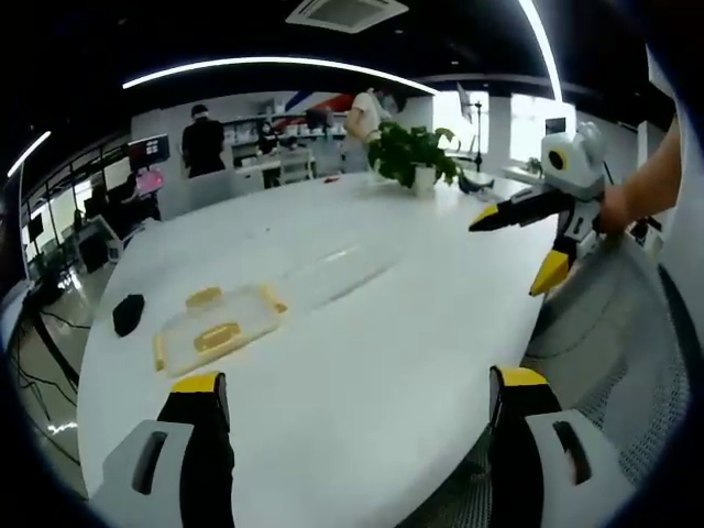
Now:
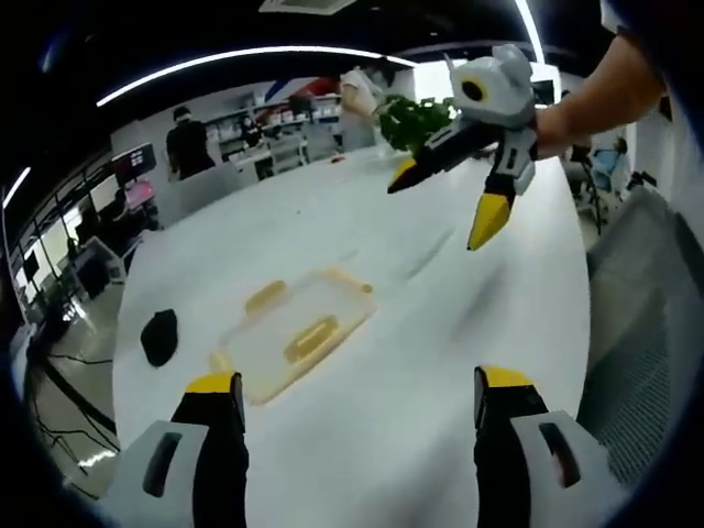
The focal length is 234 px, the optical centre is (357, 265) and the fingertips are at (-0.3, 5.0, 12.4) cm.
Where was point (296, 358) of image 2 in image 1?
[202, 347]
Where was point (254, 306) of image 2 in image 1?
[194, 303]
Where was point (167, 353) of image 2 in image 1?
[130, 328]
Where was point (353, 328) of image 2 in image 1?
[257, 337]
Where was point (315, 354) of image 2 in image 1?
[218, 349]
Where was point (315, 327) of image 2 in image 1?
[219, 328]
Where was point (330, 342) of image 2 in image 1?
[233, 343]
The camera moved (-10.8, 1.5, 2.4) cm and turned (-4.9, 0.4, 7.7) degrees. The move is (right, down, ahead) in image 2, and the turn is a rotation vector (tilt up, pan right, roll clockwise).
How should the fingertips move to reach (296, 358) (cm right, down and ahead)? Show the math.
Match in image 1: (202, 347)
Lens distortion: too large to triangulate
Estimated depth ~ 19.1 cm
Right of the camera ~ -5.4 cm
Down from the camera ~ 8.2 cm
Offset = (right, down, depth) - fingertips = (-5.4, 8.2, 19.1) - (-0.3, 5.0, 12.4) = (-5.1, 3.2, 6.7) cm
Is that point where the fingertips would close? no
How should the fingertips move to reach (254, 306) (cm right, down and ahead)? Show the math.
Match in image 1: (194, 303)
Lens distortion: too large to triangulate
Estimated depth ~ 25.0 cm
Right of the camera ~ -11.9 cm
Down from the camera ~ 4.8 cm
Offset = (right, down, depth) - fingertips = (-11.9, 4.8, 25.0) - (-0.3, 5.0, 12.4) = (-11.6, -0.2, 12.6) cm
Is that point where the fingertips would close? no
